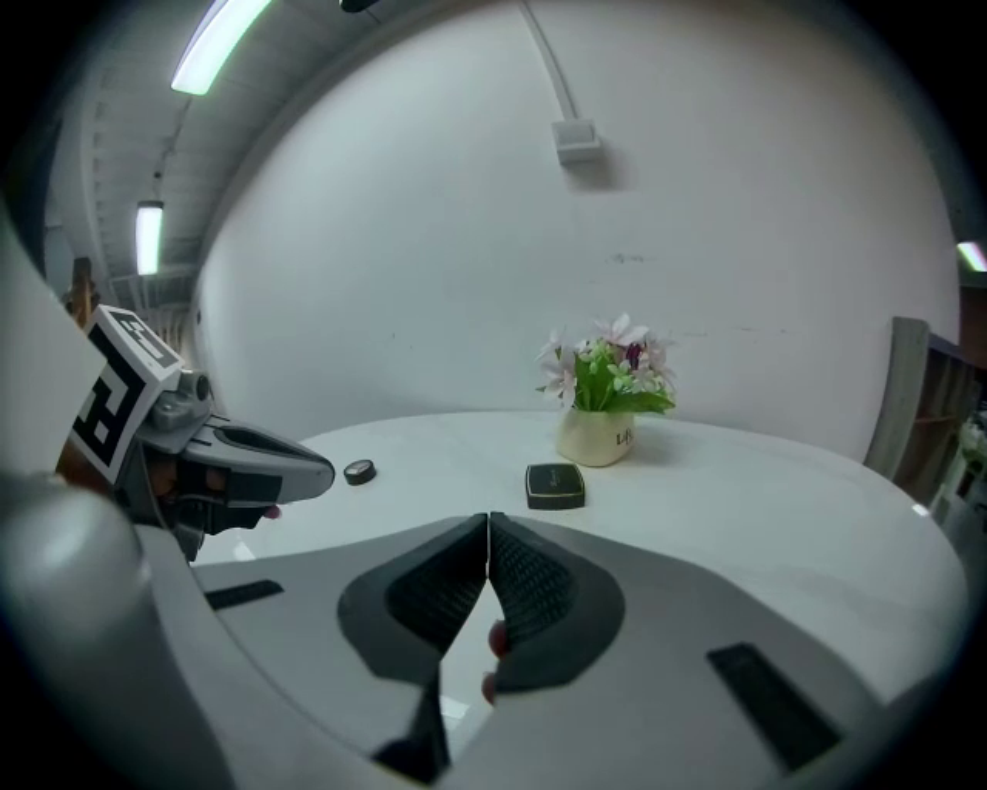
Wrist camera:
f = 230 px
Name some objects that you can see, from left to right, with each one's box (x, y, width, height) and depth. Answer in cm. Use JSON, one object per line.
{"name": "black square box", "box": [526, 463, 58, 48], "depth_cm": 23.8}
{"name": "pink flower bouquet", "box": [537, 313, 138, 101], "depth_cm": 21.3}
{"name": "white flower pot", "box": [557, 409, 77, 59], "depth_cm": 28.8}

